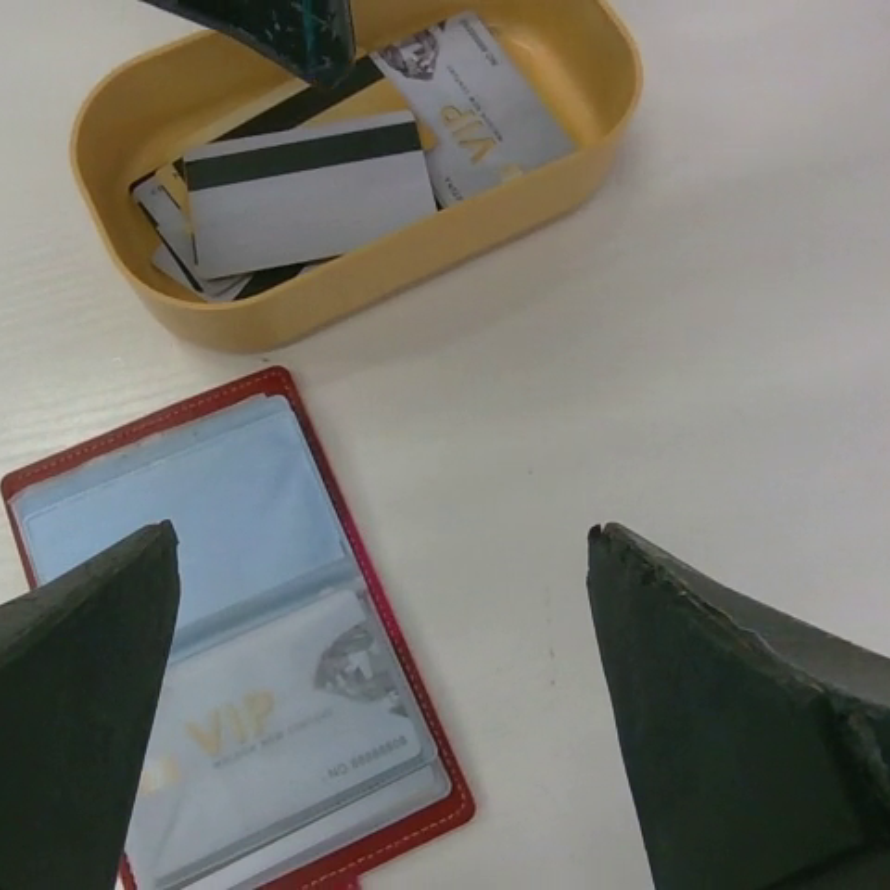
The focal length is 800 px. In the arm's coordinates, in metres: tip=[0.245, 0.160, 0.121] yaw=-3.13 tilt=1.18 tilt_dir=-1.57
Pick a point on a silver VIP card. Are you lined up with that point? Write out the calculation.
Silver VIP card: pixel (286, 727)
Going straight down, the gripper lands at: (372, 600)
Offset right in the picture ≈ -0.025 m
Offset up in the picture ≈ -0.038 m
Picture right, in the arm's axes = (cos(yaw), sin(yaw)) = (cos(-3.13), sin(-3.13)) = (-1.000, -0.012)
Picture up, in the arm's axes = (-sin(yaw), cos(yaw)) = (0.012, -1.000)
Move = offset right * picture right + offset up * picture up = -0.025 * (-1.000, -0.012) + (-0.038) * (0.012, -1.000) = (0.025, 0.038) m
Target = tip + move = (0.245, 0.160) + (0.025, 0.038) = (0.270, 0.198) m
Length of the move = sqrt(0.025^2 + 0.038^2) = 0.045 m
Lined up (within 0.02 m)? 0.045 >= 0.02, so no
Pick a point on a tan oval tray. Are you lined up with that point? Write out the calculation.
Tan oval tray: pixel (182, 88)
Going straight down, the gripper lands at: (372, 600)
Offset right in the picture ≈ -0.070 m
Offset up in the picture ≈ 0.177 m
Picture right, in the arm's axes = (cos(yaw), sin(yaw)) = (cos(-3.13), sin(-3.13)) = (-1.000, -0.012)
Picture up, in the arm's axes = (-sin(yaw), cos(yaw)) = (0.012, -1.000)
Move = offset right * picture right + offset up * picture up = -0.070 * (-1.000, -0.012) + 0.177 * (0.012, -1.000) = (0.072, -0.176) m
Target = tip + move = (0.245, 0.160) + (0.072, -0.176) = (0.317, -0.016) m
Length of the move = sqrt(0.072^2 + (-0.176)^2) = 0.190 m
Lined up (within 0.02 m)? 0.190 >= 0.02, so no
